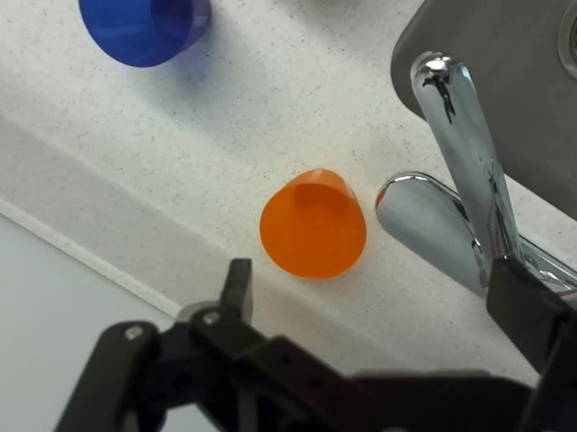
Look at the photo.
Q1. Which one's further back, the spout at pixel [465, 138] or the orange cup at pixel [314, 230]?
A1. the orange cup

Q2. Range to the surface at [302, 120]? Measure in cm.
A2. 37.2 cm

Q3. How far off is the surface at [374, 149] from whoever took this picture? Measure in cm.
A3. 37.2 cm

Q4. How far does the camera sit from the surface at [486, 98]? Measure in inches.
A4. 18.7 in

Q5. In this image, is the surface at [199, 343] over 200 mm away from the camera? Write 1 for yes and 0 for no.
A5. 0

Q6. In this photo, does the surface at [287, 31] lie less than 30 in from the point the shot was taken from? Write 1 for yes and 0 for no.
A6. 1

